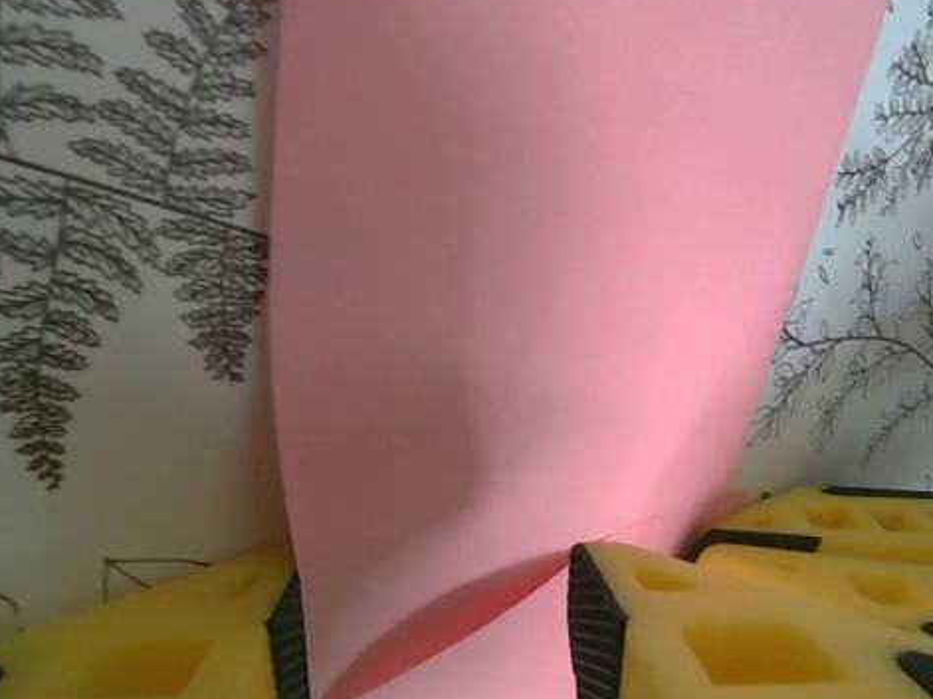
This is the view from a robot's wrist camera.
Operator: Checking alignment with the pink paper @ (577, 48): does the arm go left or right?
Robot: Right.
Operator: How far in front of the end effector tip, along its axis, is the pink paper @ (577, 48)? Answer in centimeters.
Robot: 2.7 cm.
